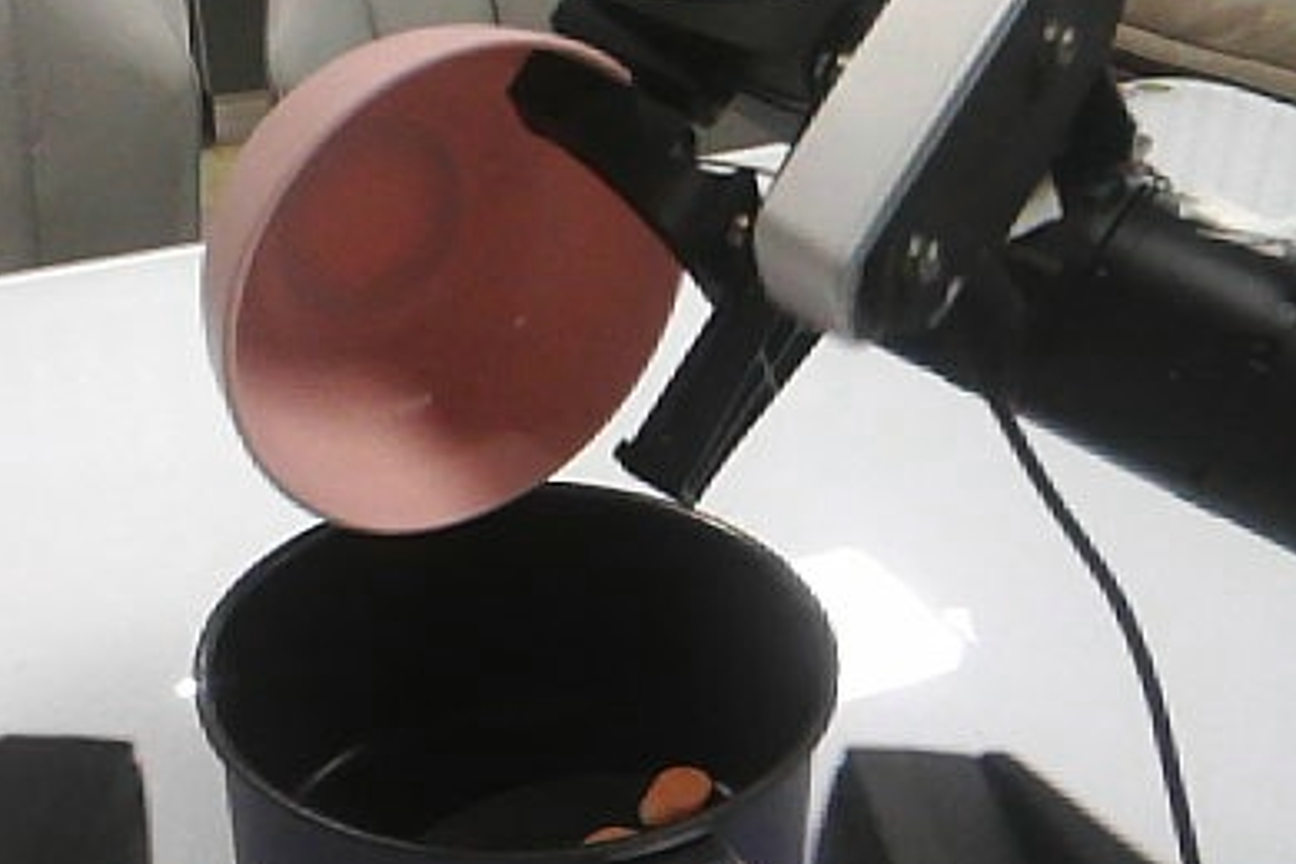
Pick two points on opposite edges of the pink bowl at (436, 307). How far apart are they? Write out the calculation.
Physical size: about 12.4 cm
Opposite edges: (374, 43), (496, 506)
Size in the image = sqrt((496 - 374)^2 + (506 - 43)^2) = 479 px
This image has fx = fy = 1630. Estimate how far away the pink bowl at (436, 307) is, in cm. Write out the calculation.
Distance = focal length * physical size / size in the image = 1630 * 12.4 / 479 = 42.2 cm
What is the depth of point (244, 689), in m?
0.459
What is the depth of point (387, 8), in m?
1.283
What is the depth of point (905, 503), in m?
0.651
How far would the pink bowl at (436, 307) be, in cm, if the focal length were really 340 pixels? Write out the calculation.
Distance = focal length * physical size / size in the image = 340 * 12.4 / 479 = 8.8 cm
